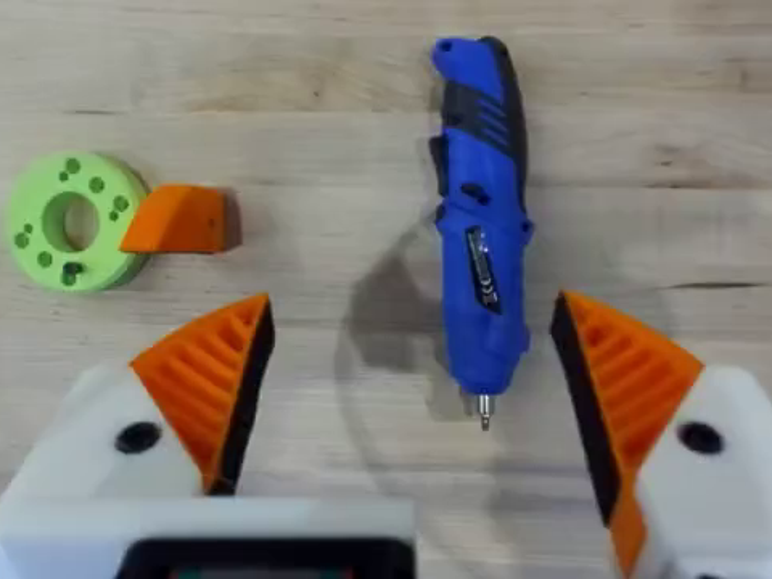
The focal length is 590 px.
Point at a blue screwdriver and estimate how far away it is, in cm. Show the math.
Location: (481, 209)
Edges: (471, 38), (494, 396)
Apparent size = √((494 − 471)² + (396 − 38)²) = 359 px
Actual size ≈ 20.0 cm
Depth = focal length × actual size ÷ apparent size = 590 × 20.0 ÷ 359 = 32.9 cm
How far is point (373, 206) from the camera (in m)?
0.369
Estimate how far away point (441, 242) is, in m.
0.367
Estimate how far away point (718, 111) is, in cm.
35.1
